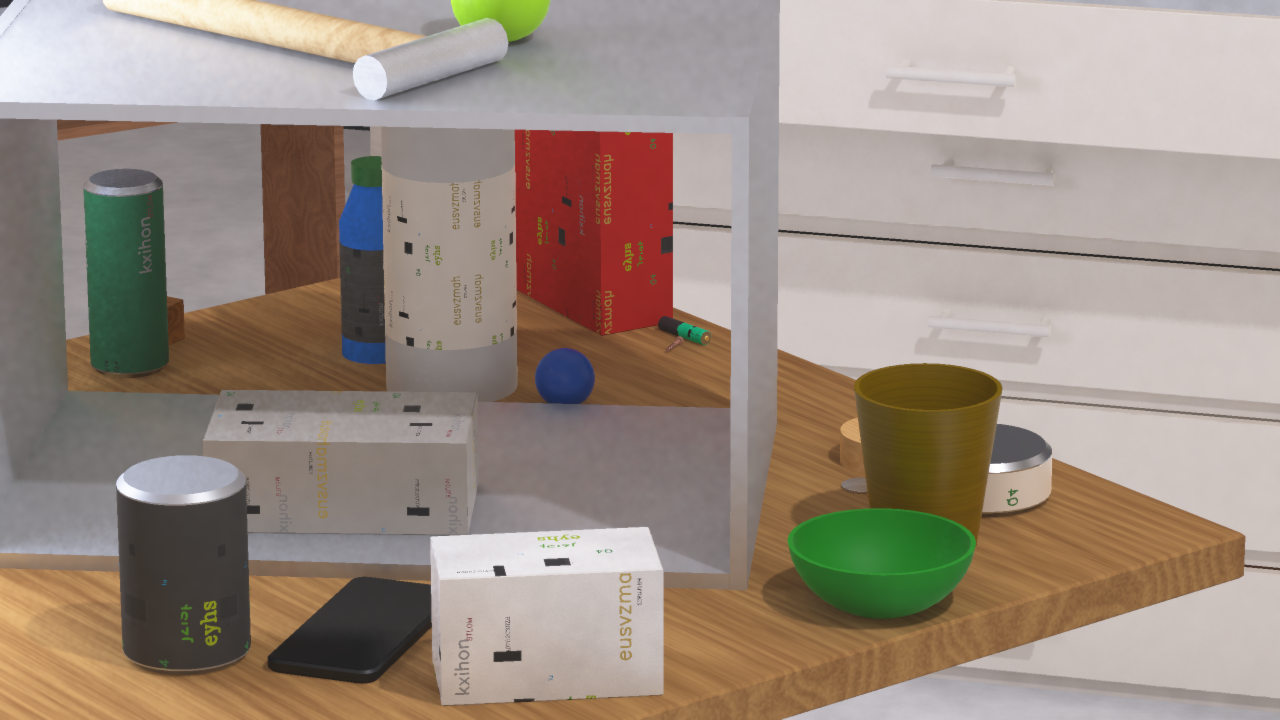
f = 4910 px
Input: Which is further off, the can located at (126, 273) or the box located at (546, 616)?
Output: can
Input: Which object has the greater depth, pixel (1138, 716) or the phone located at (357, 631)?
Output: pixel (1138, 716)
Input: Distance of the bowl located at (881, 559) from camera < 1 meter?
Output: no
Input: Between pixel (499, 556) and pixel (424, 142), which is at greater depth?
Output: pixel (424, 142)
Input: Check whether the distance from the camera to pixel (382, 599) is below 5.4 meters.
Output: yes
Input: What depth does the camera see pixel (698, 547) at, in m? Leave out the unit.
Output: 2.98
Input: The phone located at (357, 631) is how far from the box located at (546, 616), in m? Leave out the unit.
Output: 0.15
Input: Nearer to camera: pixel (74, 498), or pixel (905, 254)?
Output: pixel (74, 498)
